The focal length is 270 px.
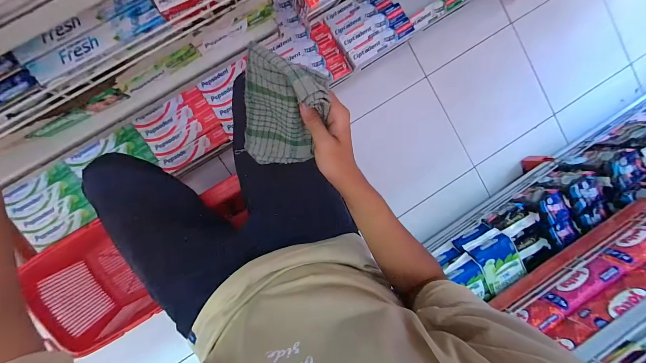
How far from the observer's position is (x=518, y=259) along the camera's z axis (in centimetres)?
77.2

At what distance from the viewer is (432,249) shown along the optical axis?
0.93m

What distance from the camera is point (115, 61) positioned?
1.265ft

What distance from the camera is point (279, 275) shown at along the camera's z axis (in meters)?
0.41

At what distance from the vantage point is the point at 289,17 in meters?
0.77

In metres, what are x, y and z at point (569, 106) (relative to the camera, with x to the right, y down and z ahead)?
(1.010, -0.307, 1.120)

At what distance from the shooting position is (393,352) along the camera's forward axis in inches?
9.82

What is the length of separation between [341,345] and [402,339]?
0.06 meters

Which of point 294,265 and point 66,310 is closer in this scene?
point 294,265

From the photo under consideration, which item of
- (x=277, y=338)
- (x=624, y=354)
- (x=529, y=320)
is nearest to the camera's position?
(x=277, y=338)

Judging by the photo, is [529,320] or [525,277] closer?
[529,320]

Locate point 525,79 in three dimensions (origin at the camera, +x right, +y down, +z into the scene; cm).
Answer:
(79.6, -40.0, 107.5)

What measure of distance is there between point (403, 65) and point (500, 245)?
739 millimetres

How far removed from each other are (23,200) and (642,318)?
1.41m

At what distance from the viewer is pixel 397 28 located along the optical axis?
2.580ft

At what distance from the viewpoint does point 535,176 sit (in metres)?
0.91

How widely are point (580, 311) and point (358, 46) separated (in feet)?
2.69

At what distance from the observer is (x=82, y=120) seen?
526mm

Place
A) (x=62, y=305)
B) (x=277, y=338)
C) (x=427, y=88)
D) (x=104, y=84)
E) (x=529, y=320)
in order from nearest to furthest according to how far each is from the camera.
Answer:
1. (x=277, y=338)
2. (x=104, y=84)
3. (x=529, y=320)
4. (x=62, y=305)
5. (x=427, y=88)

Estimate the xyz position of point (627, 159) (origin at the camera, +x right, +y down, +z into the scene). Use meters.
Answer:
(0.864, -0.063, 0.776)

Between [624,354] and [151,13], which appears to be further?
[624,354]

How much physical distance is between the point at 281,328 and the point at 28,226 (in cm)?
84.3

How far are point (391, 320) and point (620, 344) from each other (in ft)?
1.74
